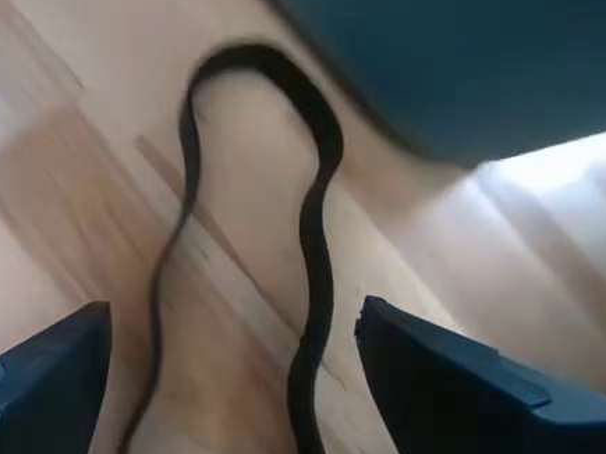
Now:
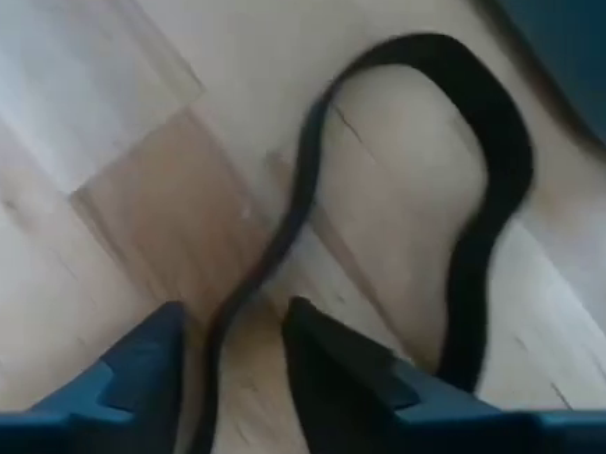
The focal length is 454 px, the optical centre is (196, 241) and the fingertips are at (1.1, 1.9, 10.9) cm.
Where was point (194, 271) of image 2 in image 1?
[78, 236]
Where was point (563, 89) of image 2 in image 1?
[358, 90]
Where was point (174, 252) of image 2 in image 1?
[60, 221]
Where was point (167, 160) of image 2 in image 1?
[54, 144]
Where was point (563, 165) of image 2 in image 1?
[369, 149]
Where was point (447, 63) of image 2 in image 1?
[275, 68]
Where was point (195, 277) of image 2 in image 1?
[80, 242]
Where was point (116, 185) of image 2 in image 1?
[9, 164]
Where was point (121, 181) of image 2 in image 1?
[14, 161]
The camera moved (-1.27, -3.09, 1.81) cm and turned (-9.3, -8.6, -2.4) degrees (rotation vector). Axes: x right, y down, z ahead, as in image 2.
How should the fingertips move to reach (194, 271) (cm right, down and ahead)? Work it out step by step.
Match in image 1: (78, 236)
Lens distortion: small
Corrected for the turn = (78, 236) rotated by (9.3, 8.6, 2.4) degrees = (149, 159)
Parallax in y = 159 - 271 = -112 px
Pixels from centre = 159 - 241 = -82 px
Depth = (focal length * move down - pixels from centre * move ahead) / parallax = (454 * (-3.09) - (-82) * 1.81) / (-112) = (-1402.86 - (-148.42)) / (-112) = -1254.44 / (-112) = 11.2 cm
Right of the camera = (x - centre x) * depth / focal length = (194 - 196) * 11.2 / 454 = 0.0 cm
Down from the camera = (y - centre y) * depth / focal length = (271 - 241) * 11.2 / 454 = 0.7 cm
Offset = (right, down, depth) - fingertips = (0.0, 0.7, 11.2) - (1.1, 1.9, 10.9) = (-1.1, -1.2, 0.3) cm
Would closing now pinch that exact spot? maybe
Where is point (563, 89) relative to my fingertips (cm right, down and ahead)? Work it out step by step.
Match in image 1: (358, 90)
Lens distortion: small
Corrected for the turn = (358, 90) rotated by (9.3, 8.6, 2.4) degrees = (465, -3)
Parallax in x = 465 - 563 = -98 px
Pixels from centre = 465 - 196 = 269 px
Depth = (focal length * move right - pixels from centre * move ahead) / parallax = (454 * (-1.27) - 269 * 1.81) / (-98) = (-576.58 - 486.89) / (-98) = -1063.47 / (-98) = 10.9 cm
Right of the camera ≈ 9.0 cm
Down from the camera ≈ -3.7 cm
Offset = (right, down, depth) - fingertips = (9.0, -3.7, 10.9) - (1.1, 1.9, 10.9) = (7.9, -5.6, 0.0) cm
Would closing now pinch that exact spot? no
